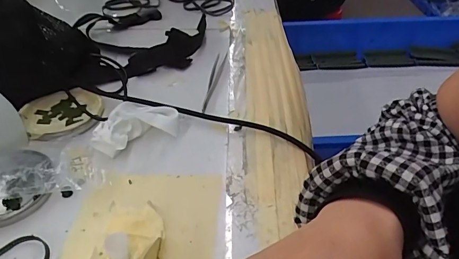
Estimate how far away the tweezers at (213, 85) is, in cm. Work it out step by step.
Edge pixels: (226, 51), (202, 112)
Physical span across the view ≈ 7.7 cm
Span in pixels = √((226 - 202)² + (112 - 51)²) = 66 px
Focal length ≈ 380 px
Depth = focal length · physical span / span in pixels = 380 · 7.7 / 66 = 44.3 cm
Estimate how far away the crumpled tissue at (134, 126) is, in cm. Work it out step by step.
Edge pixels: (90, 142), (178, 112)
Physical span across the view ≈ 9.1 cm
Span in pixels = √((178 - 90)² + (142 - 112)²) = 93 px
Depth = focal length · physical span / span in pixels = 380 · 9.1 / 93 = 37.2 cm
